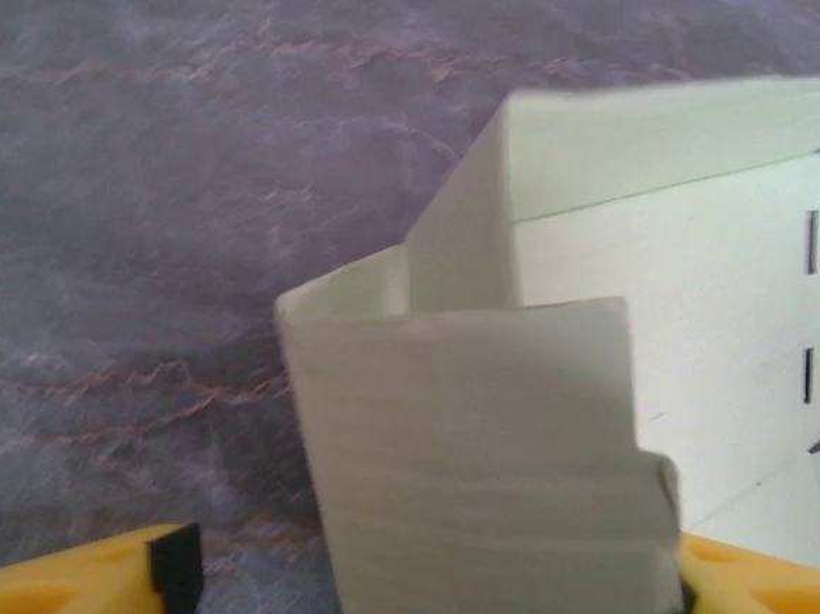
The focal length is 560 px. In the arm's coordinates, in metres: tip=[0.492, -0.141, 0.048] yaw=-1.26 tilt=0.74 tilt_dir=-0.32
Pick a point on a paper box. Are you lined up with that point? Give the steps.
Paper box: pixel (537, 550)
Going straight down, the gripper lands at: (408, 551)
Offset right in the picture ~ 0.007 m
Offset up in the picture ~ 0.004 m
Picture right, in the arm's axes = (cos(yaw), sin(yaw)) = (cos(-1.26), sin(-1.26)) = (0.306, -0.952)
Picture up, in the arm's axes = (-sin(yaw), cos(yaw)) = (0.952, 0.306)
Move = offset right * picture right + offset up * picture up = 0.007 * (0.306, -0.952) + 0.004 * (0.952, 0.306) = (0.006, -0.005) m
Target = tip + move = (0.492, -0.141) + (0.006, -0.005) = (0.498, -0.146) m
Length of the move = sqrt(0.006**2 + (-0.005)**2) = 0.008 m
Lined up (within 0.02 m)? 0.008 < 0.02, so yes
